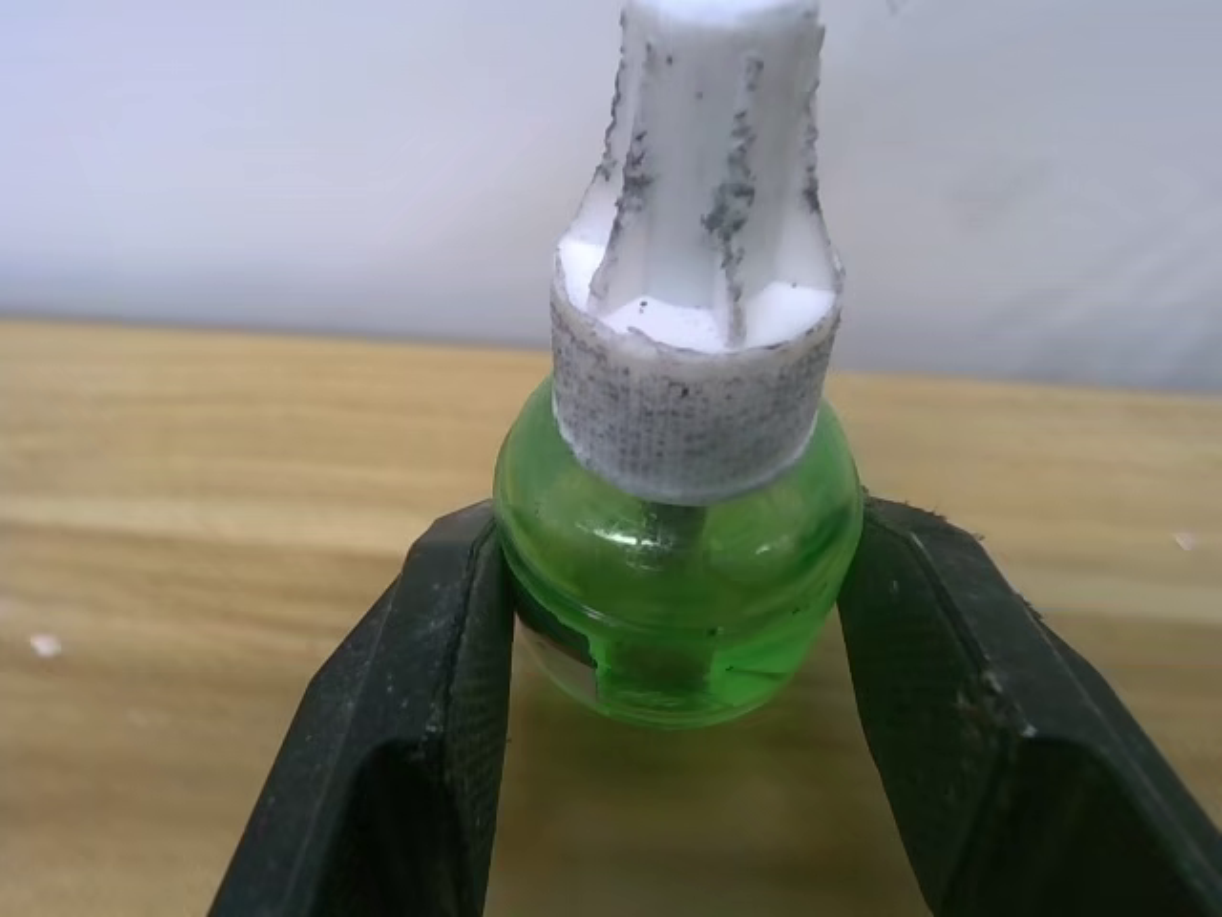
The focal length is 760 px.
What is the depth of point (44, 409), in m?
0.149
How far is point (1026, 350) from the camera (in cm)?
17.3
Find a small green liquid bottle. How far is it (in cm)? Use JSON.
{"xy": [673, 616], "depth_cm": 7.0}
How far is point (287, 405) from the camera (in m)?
0.150
